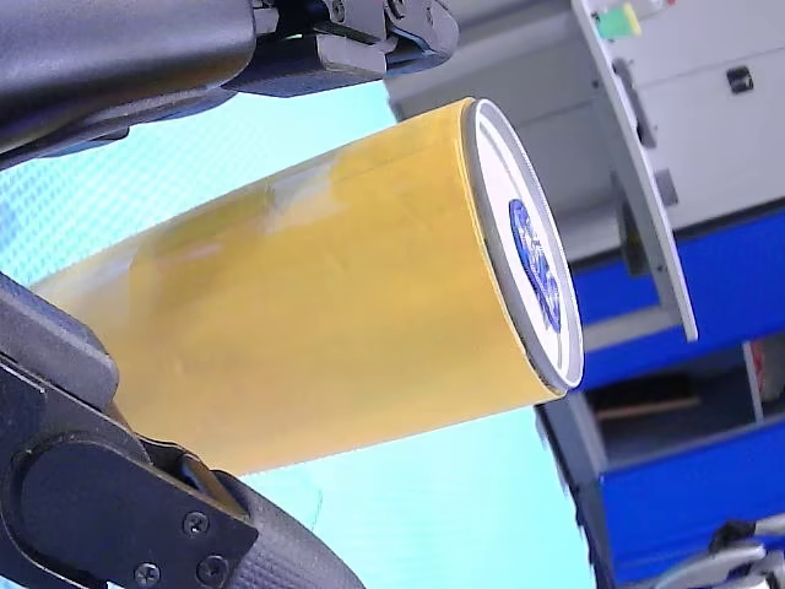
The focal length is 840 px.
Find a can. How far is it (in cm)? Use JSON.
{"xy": [377, 293], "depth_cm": 14.6}
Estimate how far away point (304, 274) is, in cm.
15.1
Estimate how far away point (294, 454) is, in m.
0.172
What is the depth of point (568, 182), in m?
2.436
